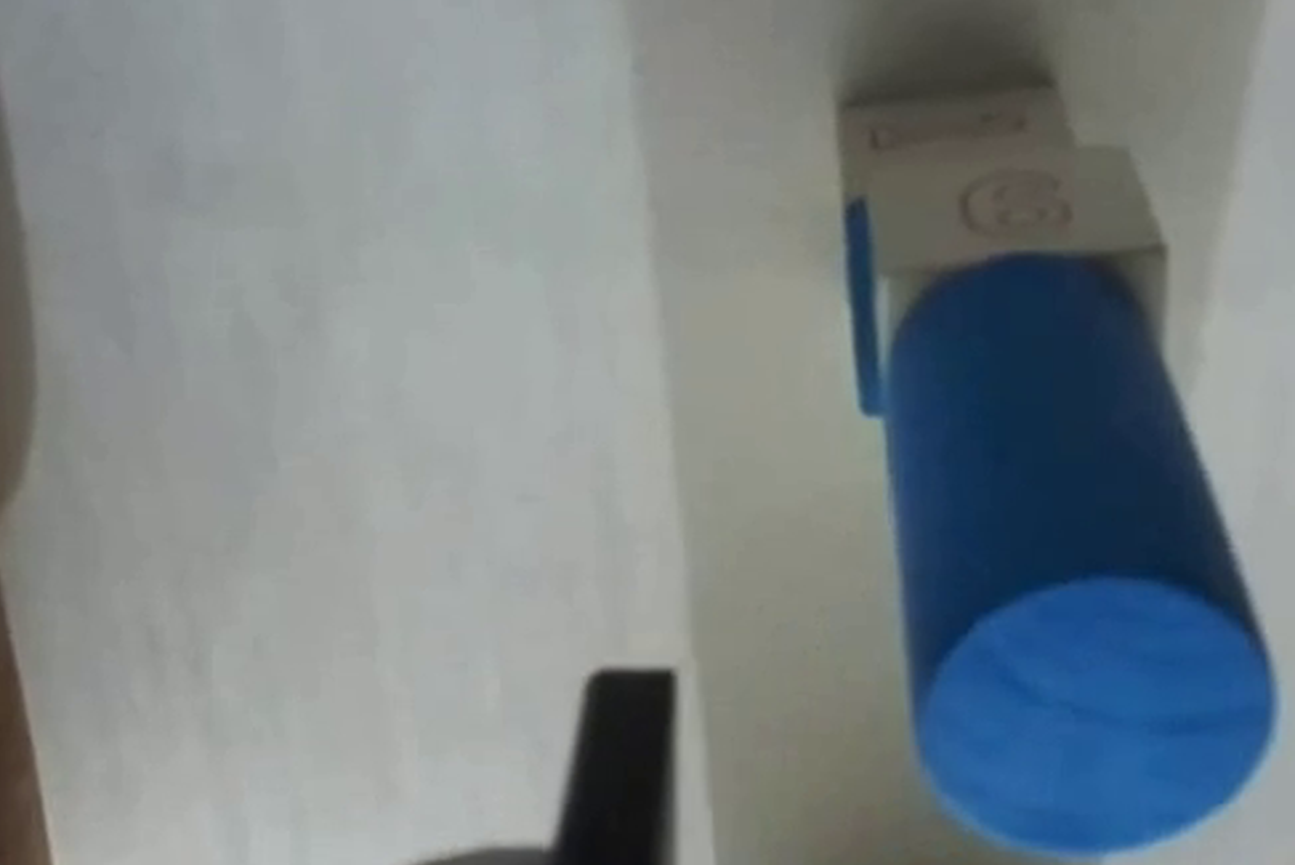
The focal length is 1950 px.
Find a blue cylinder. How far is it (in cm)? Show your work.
Position in the image: (1096, 693)
Endpoints: (905, 606), (1213, 503)
Apparent size = √((1213 - 905)² + (606 - 503)²) = 325 px
Physical size ≈ 2.7 cm
Depth = focal length × physical size / apparent size = 1950 × 2.7 / 325 = 16.2 cm
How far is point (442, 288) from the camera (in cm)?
26.7
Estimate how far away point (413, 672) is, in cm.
30.4
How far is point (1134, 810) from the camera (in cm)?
16.3
